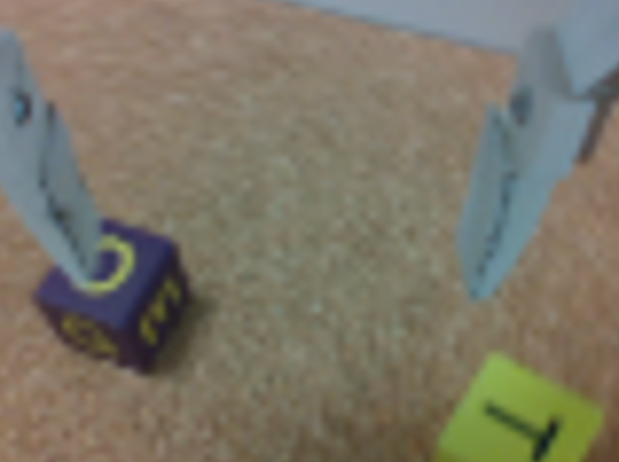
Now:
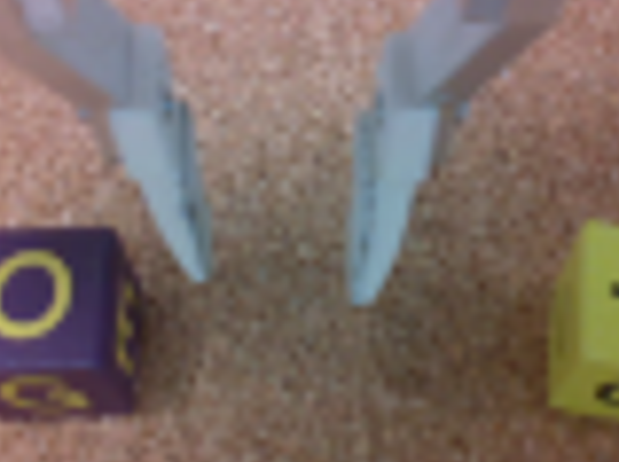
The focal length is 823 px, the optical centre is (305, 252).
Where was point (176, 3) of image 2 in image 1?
[309, 98]
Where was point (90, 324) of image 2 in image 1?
[128, 298]
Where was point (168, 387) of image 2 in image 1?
[176, 365]
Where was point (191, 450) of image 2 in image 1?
[172, 412]
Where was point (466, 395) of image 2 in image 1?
[377, 452]
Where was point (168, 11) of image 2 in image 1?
[301, 102]
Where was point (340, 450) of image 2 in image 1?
[269, 454]
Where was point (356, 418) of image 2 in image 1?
[291, 437]
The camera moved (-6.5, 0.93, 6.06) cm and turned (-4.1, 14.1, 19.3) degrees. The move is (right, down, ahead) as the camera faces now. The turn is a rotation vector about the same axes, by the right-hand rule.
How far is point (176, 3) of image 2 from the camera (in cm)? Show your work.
In image 1: (309, 98)
Lens distortion: small
Without the rotation = (309, 98) rotated by (4.1, -14.1, -19.3) degrees = (40, 73)
Shift in x = 40 - 176 = -136 px
Pixels from centre = 40 - 305 = -265 px
Depth = (focal length * move right - pixels from centre * move ahead) / shift = (823 * (-6.5) - (-265) * 6.06) / (-136) = (-5349.5 - (-1605.9)) / (-136) = -3743.6 / (-136) = 27.5 cm
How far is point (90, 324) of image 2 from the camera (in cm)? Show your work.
In image 1: (128, 298)
Lens distortion: small
Without the rotation = (128, 298) rotated by (4.1, -14.1, -19.3) degrees = (-77, 338)
Shift in x = -77 - 90 = -167 px
Pixels from centre = -77 - 305 = -382 px
Depth = (focal length * move right - pixels from centre * move ahead) / shift = (823 * (-6.5) - (-382) * 6.06) / (-167) = (-5349.5 - (-2314.92)) / (-167) = -3034.58 / (-167) = 18.2 cm
